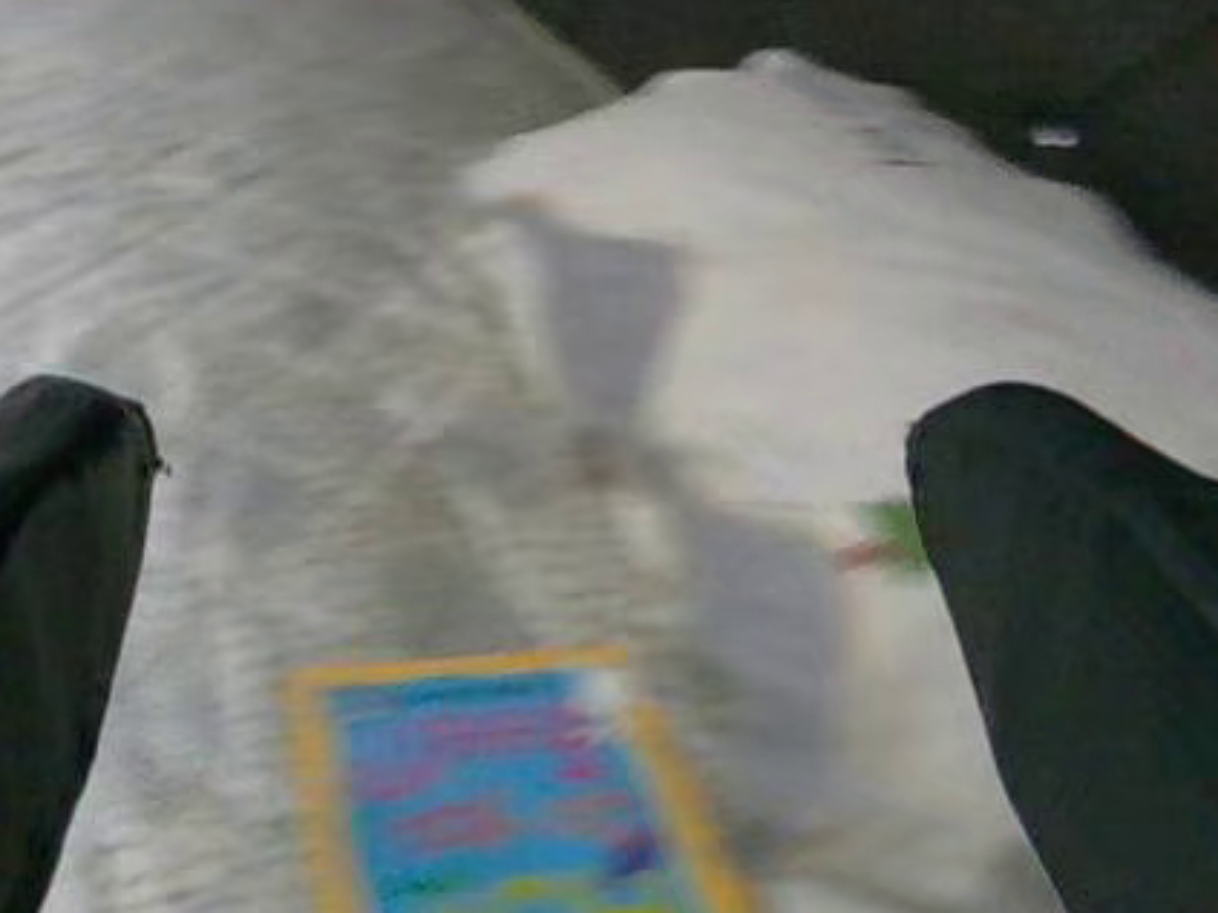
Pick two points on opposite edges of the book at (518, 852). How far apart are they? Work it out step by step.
True size ≈ 15.7 cm
Edges: (322, 882), (706, 825)
Size in the image = √((706 − 322)² + (882 − 825)²) = 388 px
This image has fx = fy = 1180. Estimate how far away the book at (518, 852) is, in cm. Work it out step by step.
Distance = focal length × true size ÷ size in the image = 1180 × 15.7 ÷ 388 = 47.7 cm
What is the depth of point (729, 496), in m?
0.52
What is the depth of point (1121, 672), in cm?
7.5
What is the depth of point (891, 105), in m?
0.70
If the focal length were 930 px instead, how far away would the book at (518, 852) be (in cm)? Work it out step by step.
Distance = focal length × true size ÷ size in the image = 930 × 15.7 ÷ 388 = 37.6 cm
